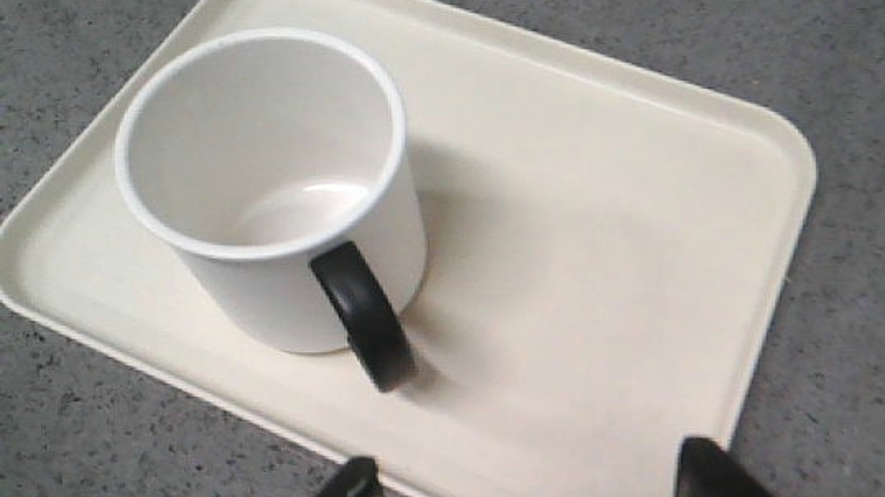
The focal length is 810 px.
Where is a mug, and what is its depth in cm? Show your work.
Location: (260, 162)
Edge pixels: (241, 33), (294, 352)
Size in the image = √((294 − 241)² + (352 − 33)²) = 323 px
Physical size ≈ 11.6 cm
Distance = focal length × physical size / size in the image = 810 × 11.6 / 323 = 29.1 cm
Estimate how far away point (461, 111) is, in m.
0.381
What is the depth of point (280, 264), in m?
0.249
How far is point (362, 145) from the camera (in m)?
0.317
